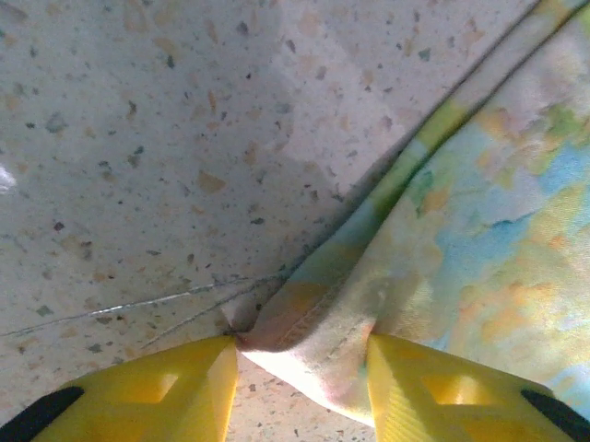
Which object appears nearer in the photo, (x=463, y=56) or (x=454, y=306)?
(x=463, y=56)

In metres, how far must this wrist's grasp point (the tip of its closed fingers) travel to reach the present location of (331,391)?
0.016

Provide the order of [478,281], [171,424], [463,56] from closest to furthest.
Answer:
[171,424]
[463,56]
[478,281]

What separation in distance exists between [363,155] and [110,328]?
0.068m

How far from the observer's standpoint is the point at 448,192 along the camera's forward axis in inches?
3.44

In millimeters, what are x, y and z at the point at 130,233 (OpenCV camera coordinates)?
(-33, 3, 72)

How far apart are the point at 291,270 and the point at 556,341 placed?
3.79 inches

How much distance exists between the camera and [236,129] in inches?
2.71

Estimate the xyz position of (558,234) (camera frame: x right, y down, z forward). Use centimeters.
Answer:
(7.5, 0.4, 10.1)

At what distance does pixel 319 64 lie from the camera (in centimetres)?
6.8

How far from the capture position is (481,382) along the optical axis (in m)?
0.065

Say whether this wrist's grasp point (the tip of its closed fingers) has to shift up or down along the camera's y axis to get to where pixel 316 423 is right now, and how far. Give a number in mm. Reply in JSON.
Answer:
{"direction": "down", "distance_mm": 29}

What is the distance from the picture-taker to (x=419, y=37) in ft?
0.231

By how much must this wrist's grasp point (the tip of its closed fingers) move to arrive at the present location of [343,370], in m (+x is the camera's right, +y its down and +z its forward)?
(0.012, 0.006, 0.002)

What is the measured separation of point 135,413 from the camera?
58mm

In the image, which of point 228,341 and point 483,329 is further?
point 483,329

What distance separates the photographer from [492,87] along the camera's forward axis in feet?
0.259

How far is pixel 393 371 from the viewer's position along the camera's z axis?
70mm

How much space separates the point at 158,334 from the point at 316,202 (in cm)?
4.8

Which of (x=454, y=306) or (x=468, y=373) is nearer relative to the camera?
(x=468, y=373)

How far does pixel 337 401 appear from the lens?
0.327 feet

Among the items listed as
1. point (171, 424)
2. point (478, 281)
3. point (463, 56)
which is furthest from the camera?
point (478, 281)

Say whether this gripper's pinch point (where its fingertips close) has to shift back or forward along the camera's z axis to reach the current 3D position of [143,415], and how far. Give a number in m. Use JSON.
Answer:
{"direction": "back", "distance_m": 0.035}

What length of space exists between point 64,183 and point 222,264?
0.113ft

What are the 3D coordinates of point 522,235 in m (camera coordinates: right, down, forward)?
(0.063, 0.004, 0.098)

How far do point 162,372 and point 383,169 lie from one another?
0.063 m

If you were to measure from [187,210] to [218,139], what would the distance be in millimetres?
16
